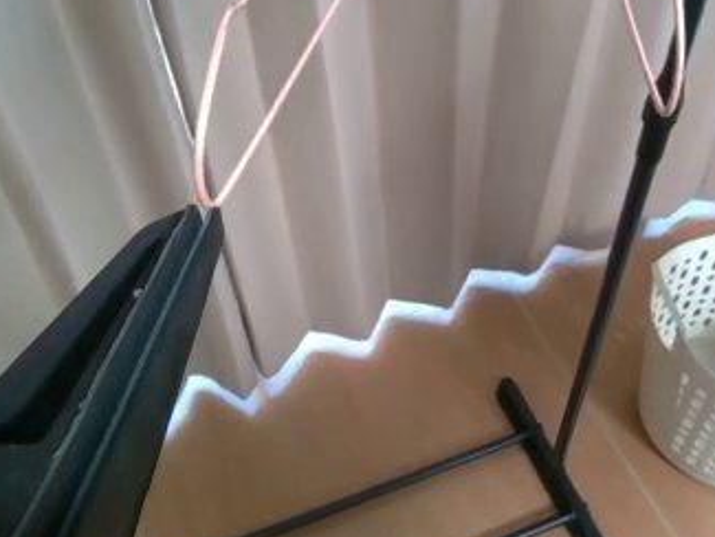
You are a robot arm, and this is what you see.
what is distance of point <181, 467> to the camera
Answer in m.
1.33 m
what is distance between point <181, 467> and point <280, 212>
Answer in m.
0.51 m
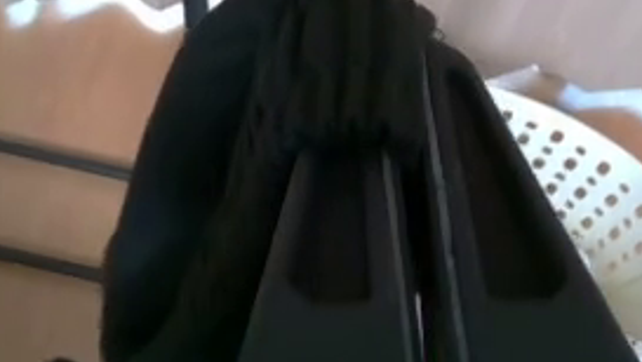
what is distance of point <563, 182> to the camera
Answer in m.
1.03 m
what is distance between point <123, 57> and point <563, 182>
Answer in m.
0.76 m
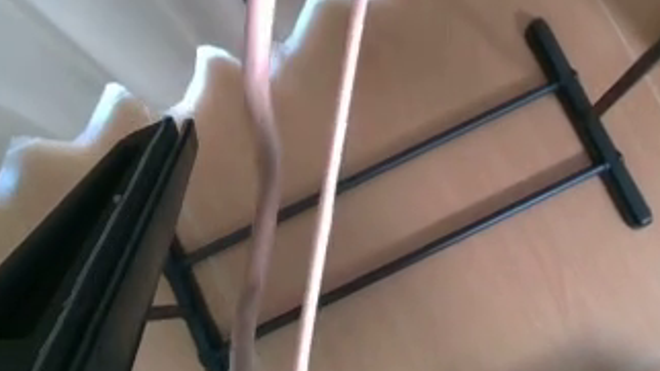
what is distance of point <511, 214> to the camera
Answer in m.
1.12 m
what is distance between point <357, 138> and point <499, 347>
Answer in m.
0.43 m
